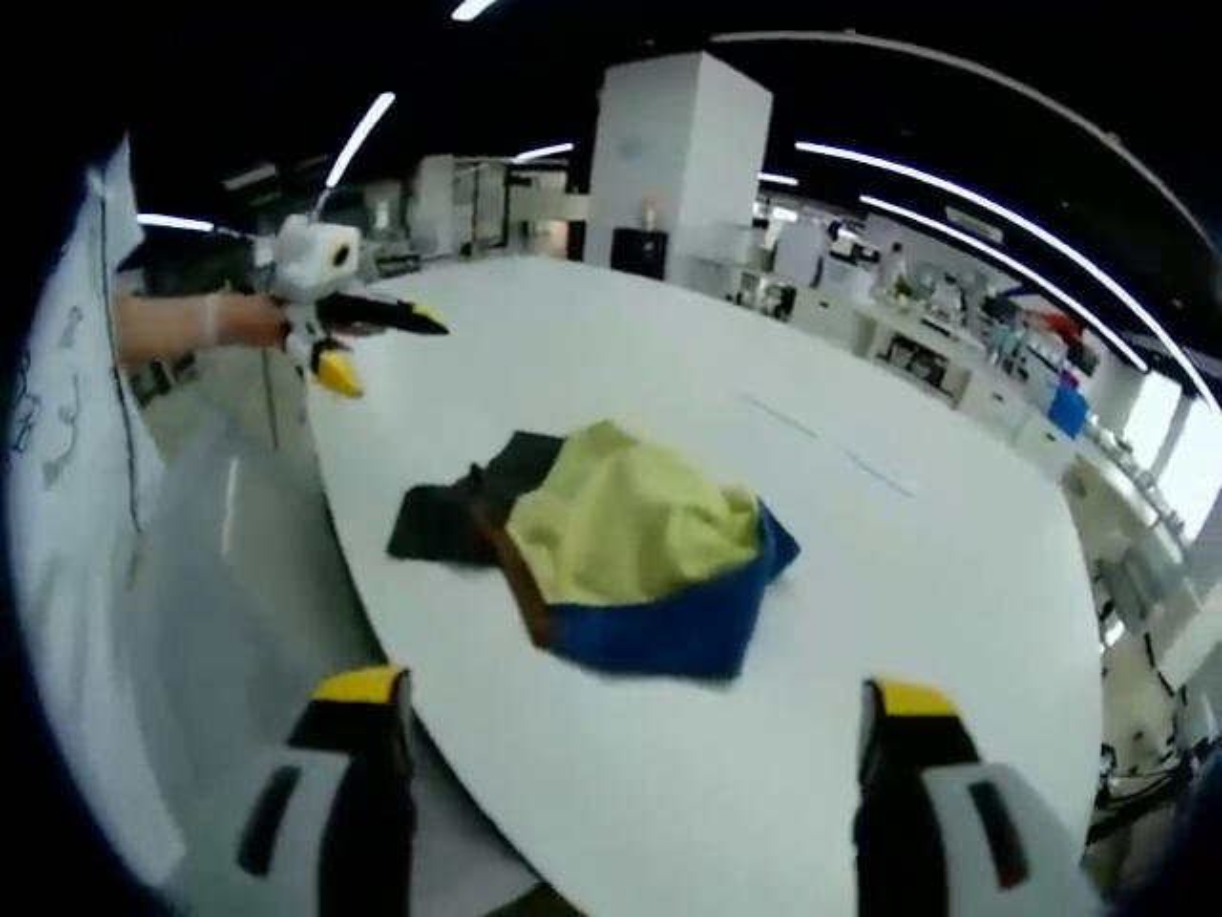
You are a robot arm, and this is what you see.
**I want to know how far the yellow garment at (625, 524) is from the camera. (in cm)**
29.8 centimetres or so.

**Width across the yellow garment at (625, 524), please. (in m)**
That'd be about 0.161 metres.

